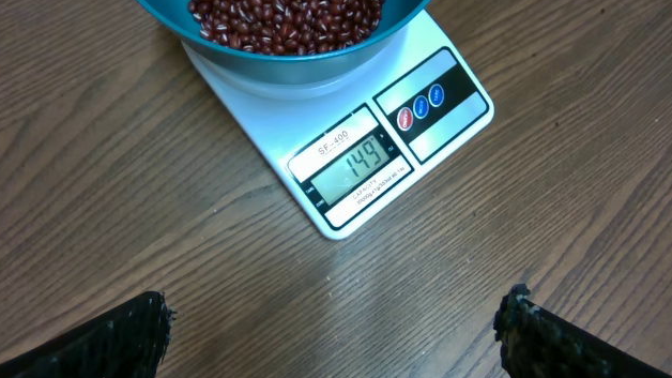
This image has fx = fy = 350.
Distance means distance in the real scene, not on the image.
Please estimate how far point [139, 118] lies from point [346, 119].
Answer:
approx. 14.1 cm
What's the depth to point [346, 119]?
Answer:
approx. 22.7 cm
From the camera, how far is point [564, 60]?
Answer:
approx. 27.3 cm
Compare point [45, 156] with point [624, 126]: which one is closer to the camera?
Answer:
point [45, 156]
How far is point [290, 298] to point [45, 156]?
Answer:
approx. 18.5 cm
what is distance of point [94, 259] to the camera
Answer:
approx. 21.9 cm
